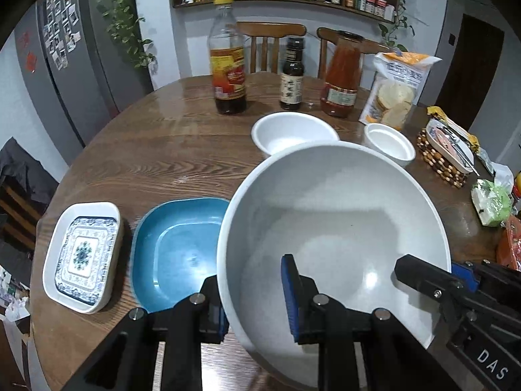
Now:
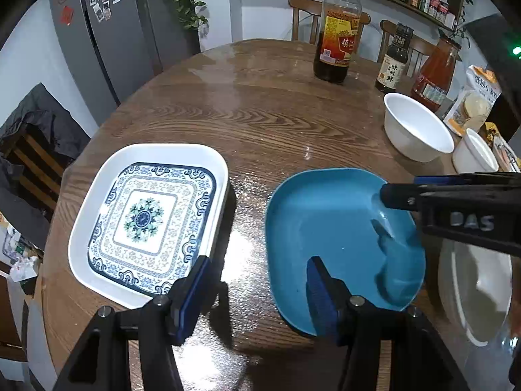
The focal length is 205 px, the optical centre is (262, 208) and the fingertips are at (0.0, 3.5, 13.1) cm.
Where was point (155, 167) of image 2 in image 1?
[88, 219]
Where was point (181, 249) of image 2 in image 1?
[100, 273]
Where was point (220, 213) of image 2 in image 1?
[117, 248]
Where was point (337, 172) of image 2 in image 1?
[194, 201]
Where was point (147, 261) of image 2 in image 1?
[84, 282]
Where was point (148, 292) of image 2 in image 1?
[85, 301]
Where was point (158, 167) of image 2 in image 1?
[90, 219]
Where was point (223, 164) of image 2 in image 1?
[119, 215]
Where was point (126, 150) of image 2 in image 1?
[71, 208]
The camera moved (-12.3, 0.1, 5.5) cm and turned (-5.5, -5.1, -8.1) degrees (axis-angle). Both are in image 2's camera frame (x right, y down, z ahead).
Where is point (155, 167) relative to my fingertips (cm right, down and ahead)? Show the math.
Same point in image 1: (88, 219)
Lens distortion: too large to triangulate
Estimated depth ≈ 18.6 cm
Right of the camera ≈ -10.9 cm
Down from the camera ≈ -4.2 cm
Offset = (right, down, depth) - fingertips = (-10.9, -4.2, 18.6) - (0.0, 3.5, 13.1) = (-10.9, -7.7, 5.5) cm
Is that point where the fingertips would close? no
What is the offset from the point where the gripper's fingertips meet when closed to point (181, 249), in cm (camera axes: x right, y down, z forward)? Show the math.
Same point in image 1: (100, 273)
Lens distortion: too large to triangulate
Estimated depth ≈ 14.8 cm
Right of the camera ≈ -6.2 cm
Down from the camera ≈ 3.2 cm
Offset = (right, down, depth) - fingertips = (-6.2, 3.2, 14.8) - (0.0, 3.5, 13.1) = (-6.2, -0.3, 1.7) cm
Is that point where the fingertips would close? no
